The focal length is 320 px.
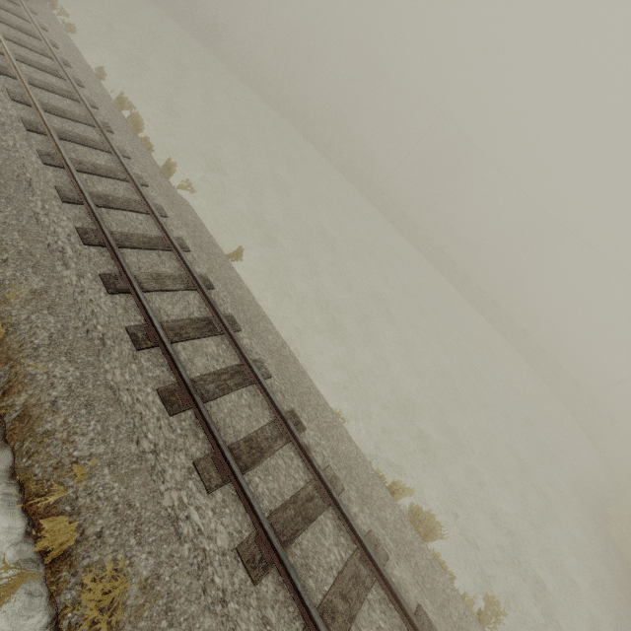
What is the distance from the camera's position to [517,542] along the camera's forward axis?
407 inches

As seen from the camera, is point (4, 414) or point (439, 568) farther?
point (439, 568)

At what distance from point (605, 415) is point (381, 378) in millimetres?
32455

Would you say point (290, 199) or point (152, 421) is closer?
point (152, 421)

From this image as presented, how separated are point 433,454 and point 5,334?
11.8 meters

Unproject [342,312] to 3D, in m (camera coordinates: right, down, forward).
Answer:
(1.25, -0.16, 14.60)

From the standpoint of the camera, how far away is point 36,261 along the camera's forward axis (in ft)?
19.6

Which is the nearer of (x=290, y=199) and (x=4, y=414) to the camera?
(x=4, y=414)

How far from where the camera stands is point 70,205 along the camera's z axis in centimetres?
721

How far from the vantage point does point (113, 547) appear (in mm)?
4039

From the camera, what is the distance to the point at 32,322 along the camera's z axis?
525cm

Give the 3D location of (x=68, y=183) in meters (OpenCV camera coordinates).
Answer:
(-5.98, -3.18, 7.63)

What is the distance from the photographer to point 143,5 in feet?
109

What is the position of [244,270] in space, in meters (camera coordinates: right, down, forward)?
(-2.73, -1.72, 12.06)

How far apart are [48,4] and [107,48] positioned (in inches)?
135

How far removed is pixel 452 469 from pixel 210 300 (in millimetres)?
9965

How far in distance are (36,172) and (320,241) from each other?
13.7 m

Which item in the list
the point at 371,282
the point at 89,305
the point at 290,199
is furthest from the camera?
the point at 290,199

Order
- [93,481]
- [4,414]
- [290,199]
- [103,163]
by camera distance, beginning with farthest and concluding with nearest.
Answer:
1. [290,199]
2. [103,163]
3. [4,414]
4. [93,481]

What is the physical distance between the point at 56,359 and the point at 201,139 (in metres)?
17.7

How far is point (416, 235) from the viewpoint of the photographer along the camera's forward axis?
33688 millimetres
